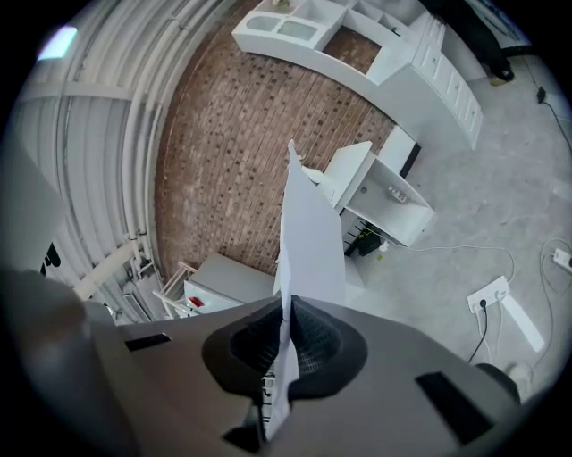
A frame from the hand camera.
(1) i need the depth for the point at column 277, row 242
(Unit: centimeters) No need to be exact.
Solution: about 159 cm
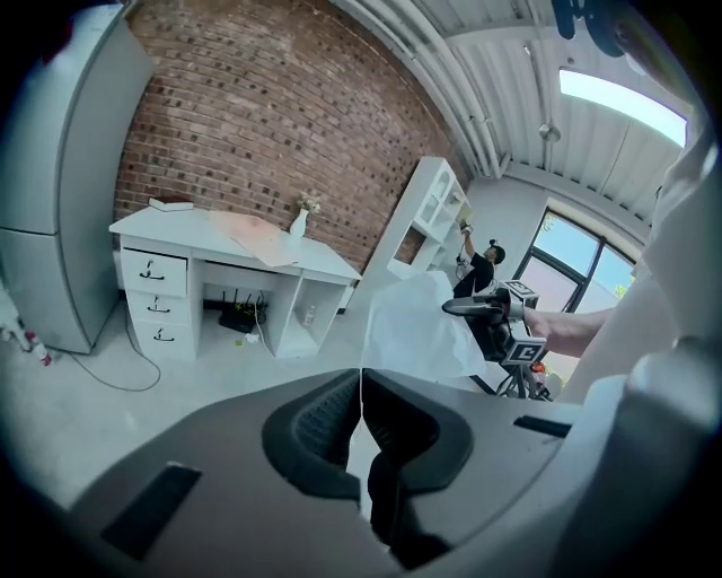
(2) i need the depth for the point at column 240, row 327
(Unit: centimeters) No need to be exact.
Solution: about 114 cm
